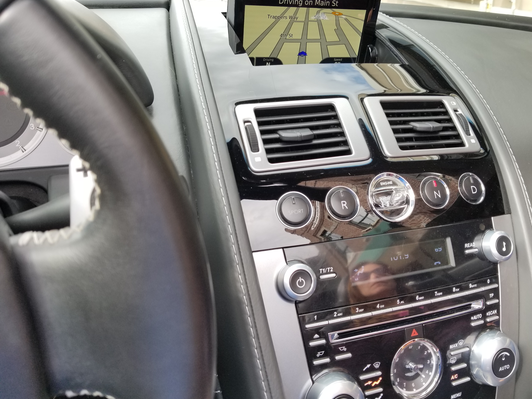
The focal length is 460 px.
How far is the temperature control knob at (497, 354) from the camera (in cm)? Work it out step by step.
Edge pixels: (494, 329), (494, 386)
Actual size ≈ 4.7 cm
Size in the image = 386 - 329 = 57 px
Distance from the camera = focal length · actual size / size in the image = 460 · 4.7 / 57 = 37.9 cm
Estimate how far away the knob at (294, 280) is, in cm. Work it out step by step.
Edge pixels: (276, 280), (316, 280)
Actual size ≈ 2.8 cm
Size in the image = 316 - 276 = 40 px
Distance from the camera = focal length · actual size / size in the image = 460 · 2.8 / 40 = 32.2 cm
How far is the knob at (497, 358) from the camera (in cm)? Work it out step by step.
Edge pixels: (494, 329), (494, 386)
Actual size ≈ 4.7 cm
Size in the image = 386 - 329 = 57 px
Distance from the camera = focal length · actual size / size in the image = 460 · 4.7 / 57 = 37.9 cm
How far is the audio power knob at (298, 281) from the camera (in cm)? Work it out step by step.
Edge pixels: (296, 261), (296, 300)
Actual size ≈ 2.8 cm
Size in the image = 300 - 261 = 39 px
Distance from the camera = focal length · actual size / size in the image = 460 · 2.8 / 39 = 33.0 cm
